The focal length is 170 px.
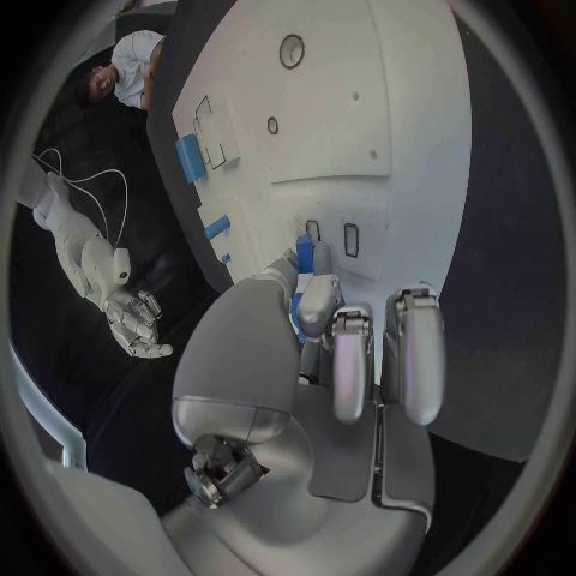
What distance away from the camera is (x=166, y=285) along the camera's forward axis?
864mm

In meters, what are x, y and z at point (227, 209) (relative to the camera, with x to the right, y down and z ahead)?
(-0.092, -0.093, 0.214)

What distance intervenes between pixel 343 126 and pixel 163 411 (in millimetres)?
932

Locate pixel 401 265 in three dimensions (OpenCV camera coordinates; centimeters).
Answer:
(8.7, -1.6, 11.2)

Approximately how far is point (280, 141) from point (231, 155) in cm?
7.1

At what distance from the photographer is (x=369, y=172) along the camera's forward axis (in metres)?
0.088

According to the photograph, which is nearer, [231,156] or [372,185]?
[372,185]

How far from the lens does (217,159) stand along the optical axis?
154mm

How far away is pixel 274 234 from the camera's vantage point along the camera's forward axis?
19.0 cm

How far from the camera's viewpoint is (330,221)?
128 mm

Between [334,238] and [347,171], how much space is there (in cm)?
4.8

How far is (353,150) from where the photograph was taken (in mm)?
87

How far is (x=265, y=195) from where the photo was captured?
0.167 m

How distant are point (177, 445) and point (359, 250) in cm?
80.7

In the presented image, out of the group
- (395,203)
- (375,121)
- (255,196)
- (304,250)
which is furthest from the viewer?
(255,196)

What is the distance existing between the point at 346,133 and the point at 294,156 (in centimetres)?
4.6

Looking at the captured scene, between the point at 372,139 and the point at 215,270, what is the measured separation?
446 mm

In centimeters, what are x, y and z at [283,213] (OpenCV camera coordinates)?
(-0.8, -6.2, 15.7)

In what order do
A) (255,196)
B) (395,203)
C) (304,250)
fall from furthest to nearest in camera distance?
(255,196), (304,250), (395,203)

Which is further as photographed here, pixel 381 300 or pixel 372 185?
pixel 381 300

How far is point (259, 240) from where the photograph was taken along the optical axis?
0.716 ft

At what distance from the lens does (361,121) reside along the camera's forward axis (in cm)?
7.4

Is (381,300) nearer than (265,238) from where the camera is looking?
Yes
